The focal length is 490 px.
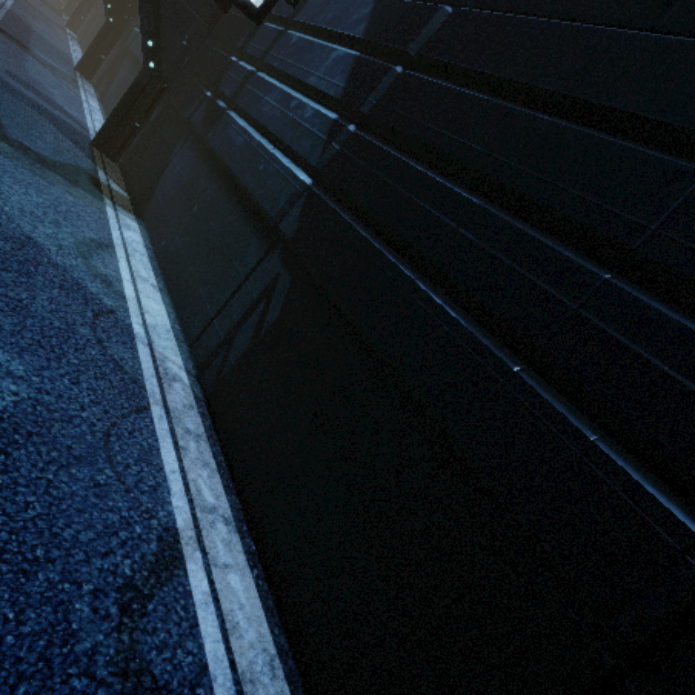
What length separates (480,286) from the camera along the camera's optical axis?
4174mm

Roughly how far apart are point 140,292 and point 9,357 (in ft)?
11.1

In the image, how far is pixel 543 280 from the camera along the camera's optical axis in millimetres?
3807

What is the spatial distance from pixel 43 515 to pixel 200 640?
147cm

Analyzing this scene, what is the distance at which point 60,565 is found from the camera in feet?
11.3

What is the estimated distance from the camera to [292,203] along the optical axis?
22.6ft

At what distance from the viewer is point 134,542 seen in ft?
13.2

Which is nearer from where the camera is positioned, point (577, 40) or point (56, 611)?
point (56, 611)

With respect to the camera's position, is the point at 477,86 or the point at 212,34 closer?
the point at 477,86

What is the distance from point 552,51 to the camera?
4711mm

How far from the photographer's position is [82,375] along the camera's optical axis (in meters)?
5.25

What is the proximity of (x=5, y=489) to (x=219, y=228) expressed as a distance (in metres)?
5.70

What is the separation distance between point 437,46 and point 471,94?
1.25 metres

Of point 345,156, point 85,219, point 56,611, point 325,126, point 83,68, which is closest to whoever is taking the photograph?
point 56,611

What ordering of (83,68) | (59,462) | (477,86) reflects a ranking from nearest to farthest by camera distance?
(59,462), (477,86), (83,68)

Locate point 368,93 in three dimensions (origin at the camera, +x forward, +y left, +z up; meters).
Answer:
(6.61, -0.29, 3.43)

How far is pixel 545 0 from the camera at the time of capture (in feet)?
17.7

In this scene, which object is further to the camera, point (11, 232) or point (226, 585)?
point (11, 232)

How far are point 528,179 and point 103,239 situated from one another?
287 inches

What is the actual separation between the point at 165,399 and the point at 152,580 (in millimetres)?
2555

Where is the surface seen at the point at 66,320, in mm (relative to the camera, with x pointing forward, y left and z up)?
(5874, 3281, 319)

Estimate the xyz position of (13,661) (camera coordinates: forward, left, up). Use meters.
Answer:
(2.80, 1.86, -1.75)

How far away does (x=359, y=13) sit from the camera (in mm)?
7749
